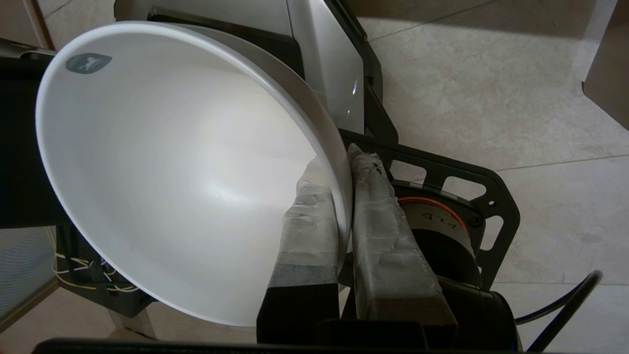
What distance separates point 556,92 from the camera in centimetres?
57.0

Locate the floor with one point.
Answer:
(491, 88)

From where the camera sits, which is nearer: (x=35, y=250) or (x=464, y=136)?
(x=464, y=136)

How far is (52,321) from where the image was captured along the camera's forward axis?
2.31 meters

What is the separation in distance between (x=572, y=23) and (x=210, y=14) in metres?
0.58

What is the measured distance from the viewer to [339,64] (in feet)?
1.46

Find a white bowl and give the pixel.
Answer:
[167,167]

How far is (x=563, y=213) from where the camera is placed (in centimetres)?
67.5

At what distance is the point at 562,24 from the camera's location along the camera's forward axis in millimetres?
520

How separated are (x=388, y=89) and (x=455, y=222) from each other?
0.48 m

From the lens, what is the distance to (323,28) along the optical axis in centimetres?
42.5

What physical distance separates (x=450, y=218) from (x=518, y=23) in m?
0.49

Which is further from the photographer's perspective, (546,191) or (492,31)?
(546,191)

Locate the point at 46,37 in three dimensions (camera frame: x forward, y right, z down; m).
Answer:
(0.891, -0.773, -0.407)

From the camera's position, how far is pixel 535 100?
58.8 centimetres

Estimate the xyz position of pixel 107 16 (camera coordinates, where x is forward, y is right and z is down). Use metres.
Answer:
(0.803, -0.541, -0.420)

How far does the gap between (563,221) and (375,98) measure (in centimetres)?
53.9

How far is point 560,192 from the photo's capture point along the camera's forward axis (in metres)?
0.66

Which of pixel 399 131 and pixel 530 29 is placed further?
pixel 399 131
